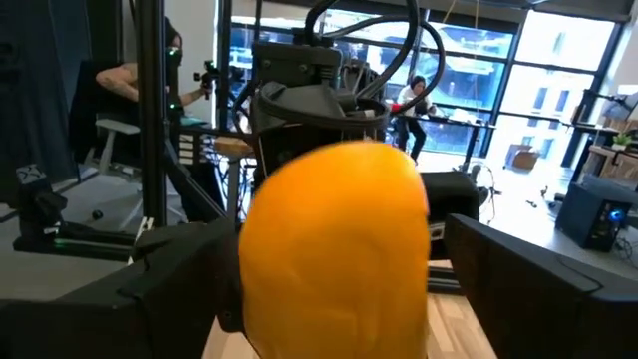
Of the two, point [114, 50] and point [463, 142], the one nearest the camera is point [114, 50].
The estimated depth of point [530, 299] from the camera is 0.07 m.
Point [551, 227] appears at a camera distance of 3.14 m.
Relative to the camera, point [505, 21] sits at a depth of 3.67 m.
Point [631, 132] sits 2.98 m from the camera.
